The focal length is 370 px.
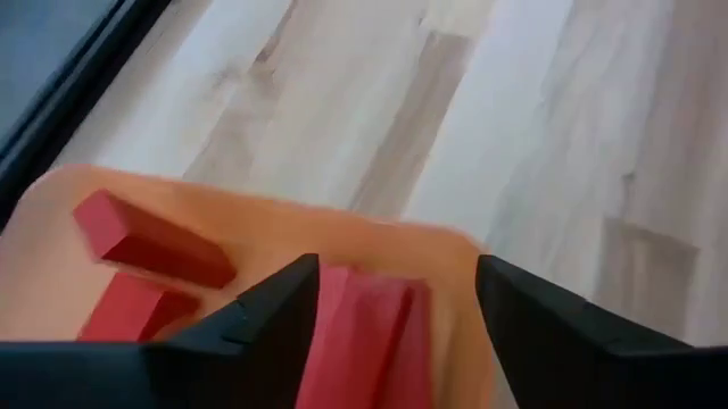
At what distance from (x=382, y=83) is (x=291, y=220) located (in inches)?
3.88

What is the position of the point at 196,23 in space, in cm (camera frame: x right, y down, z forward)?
(-12.4, -13.4, 26.5)

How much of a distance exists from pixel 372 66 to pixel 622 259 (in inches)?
6.67

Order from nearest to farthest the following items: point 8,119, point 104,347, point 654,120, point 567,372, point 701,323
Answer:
point 104,347, point 567,372, point 701,323, point 654,120, point 8,119

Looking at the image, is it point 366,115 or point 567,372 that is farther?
point 366,115

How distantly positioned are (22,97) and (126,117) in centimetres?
7.5

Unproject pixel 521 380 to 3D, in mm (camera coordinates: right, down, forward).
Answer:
(35, 38, 82)

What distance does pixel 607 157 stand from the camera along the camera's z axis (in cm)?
18.4

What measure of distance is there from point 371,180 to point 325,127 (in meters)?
0.045

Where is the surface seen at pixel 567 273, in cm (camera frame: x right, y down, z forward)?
(9.3, 3.0, 16.9)

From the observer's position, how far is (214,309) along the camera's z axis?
0.188 meters

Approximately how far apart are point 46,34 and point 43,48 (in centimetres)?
1.8

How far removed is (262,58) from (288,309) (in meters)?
0.214

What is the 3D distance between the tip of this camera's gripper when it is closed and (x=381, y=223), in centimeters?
8.2

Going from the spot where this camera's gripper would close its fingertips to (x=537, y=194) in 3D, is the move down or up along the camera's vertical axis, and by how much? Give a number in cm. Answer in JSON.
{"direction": "up", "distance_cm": 2.6}

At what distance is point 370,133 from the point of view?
21.1 centimetres

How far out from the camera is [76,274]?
21.2 centimetres

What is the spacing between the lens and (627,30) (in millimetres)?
205

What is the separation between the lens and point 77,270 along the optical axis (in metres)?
0.213

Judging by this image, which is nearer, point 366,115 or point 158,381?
point 158,381

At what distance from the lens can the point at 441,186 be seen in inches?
7.61

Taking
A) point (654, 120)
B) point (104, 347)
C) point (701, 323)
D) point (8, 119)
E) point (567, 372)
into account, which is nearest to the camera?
point (104, 347)

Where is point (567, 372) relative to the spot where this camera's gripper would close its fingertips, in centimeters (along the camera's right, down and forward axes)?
(2.6, 1.1, -4.4)

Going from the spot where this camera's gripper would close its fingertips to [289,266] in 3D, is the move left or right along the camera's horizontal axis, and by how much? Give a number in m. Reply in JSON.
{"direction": "left", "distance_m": 0.030}

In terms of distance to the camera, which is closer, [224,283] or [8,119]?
[224,283]

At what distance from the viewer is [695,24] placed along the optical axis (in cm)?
20.0

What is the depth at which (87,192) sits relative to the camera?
0.752 ft
